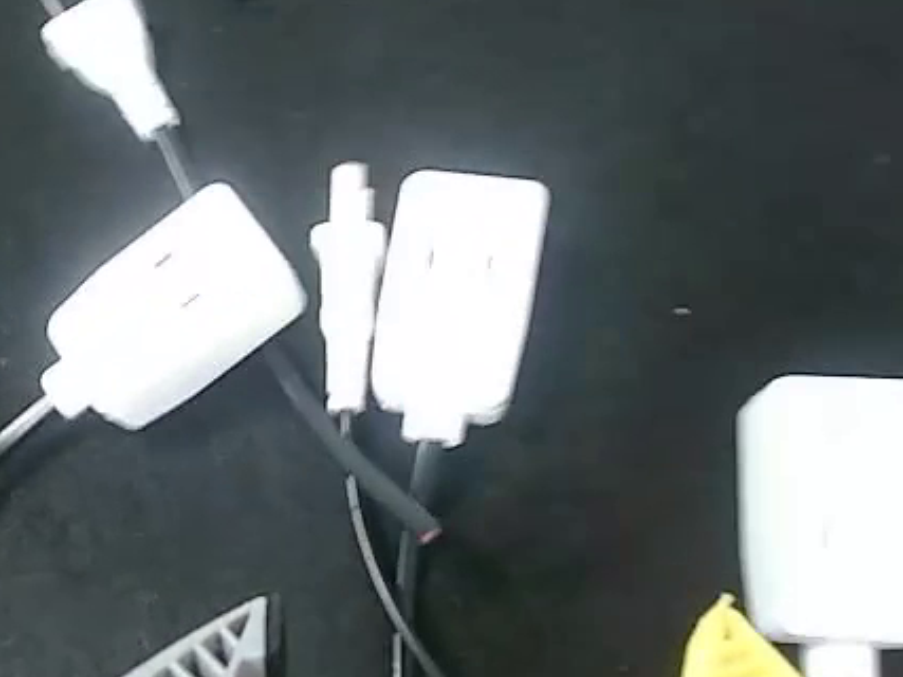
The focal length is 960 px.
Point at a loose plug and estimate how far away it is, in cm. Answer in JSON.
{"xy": [104, 43], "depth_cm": 21.4}
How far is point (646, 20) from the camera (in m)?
0.21
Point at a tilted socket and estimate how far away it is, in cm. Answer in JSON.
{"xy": [178, 307], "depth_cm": 19.3}
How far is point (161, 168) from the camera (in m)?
0.22
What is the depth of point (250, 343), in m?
0.20
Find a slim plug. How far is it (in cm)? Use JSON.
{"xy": [349, 273], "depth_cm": 19.5}
